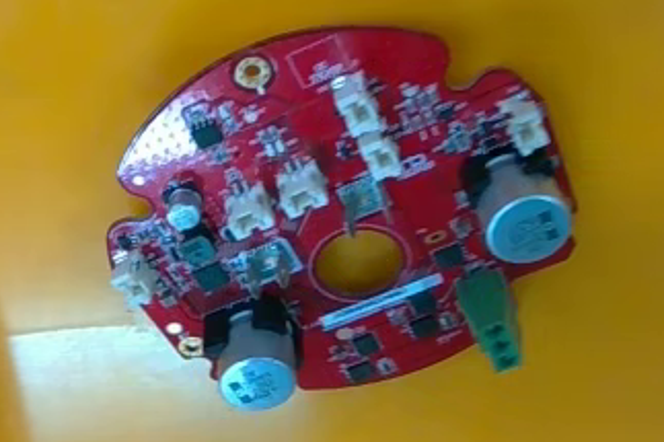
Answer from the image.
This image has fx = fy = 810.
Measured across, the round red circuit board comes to 3.6 inches.
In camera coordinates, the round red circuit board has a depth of 6.5 inches.
